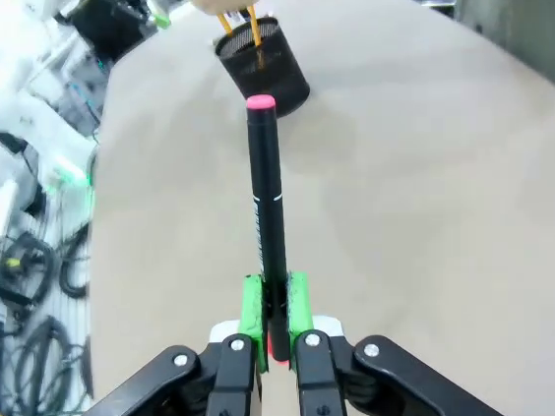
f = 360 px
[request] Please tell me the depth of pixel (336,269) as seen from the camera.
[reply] 28.6 centimeters.
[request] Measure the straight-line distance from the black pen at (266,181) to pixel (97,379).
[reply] 33.9 centimeters.
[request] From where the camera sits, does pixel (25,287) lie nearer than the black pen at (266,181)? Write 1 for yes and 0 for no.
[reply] 0
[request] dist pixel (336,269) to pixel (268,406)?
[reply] 12.2 centimeters.
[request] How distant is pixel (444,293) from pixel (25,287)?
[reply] 89.1 centimeters.
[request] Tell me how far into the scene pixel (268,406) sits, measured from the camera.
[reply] 24.1 centimeters.
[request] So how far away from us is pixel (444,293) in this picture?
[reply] 23.7 centimeters.
